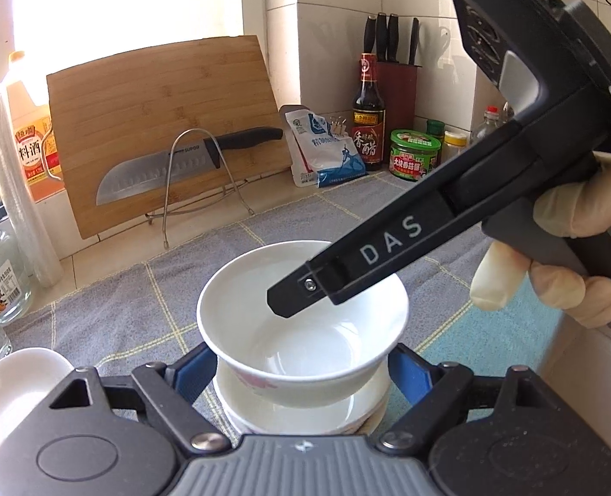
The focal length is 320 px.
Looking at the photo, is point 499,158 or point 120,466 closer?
point 120,466

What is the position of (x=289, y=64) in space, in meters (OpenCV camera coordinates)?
(-0.032, -0.380, 0.592)

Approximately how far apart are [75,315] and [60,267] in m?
0.125

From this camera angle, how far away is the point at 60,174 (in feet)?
1.251

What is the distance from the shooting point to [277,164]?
532 mm

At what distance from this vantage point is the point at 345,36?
23.51 inches

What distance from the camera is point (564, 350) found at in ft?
0.847

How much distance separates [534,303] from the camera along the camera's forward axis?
319 millimetres

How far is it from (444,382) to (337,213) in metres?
0.425

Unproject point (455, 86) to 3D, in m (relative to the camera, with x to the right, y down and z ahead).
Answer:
(0.318, -0.352, 0.577)

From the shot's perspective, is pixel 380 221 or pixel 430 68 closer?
pixel 380 221

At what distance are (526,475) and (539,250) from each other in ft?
0.332

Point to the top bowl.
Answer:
(302, 321)

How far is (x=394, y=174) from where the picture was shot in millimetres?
636

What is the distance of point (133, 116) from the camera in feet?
1.267

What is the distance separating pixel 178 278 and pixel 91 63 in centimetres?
34.8

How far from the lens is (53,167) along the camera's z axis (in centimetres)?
36.9

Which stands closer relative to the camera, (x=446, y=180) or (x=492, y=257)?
(x=446, y=180)
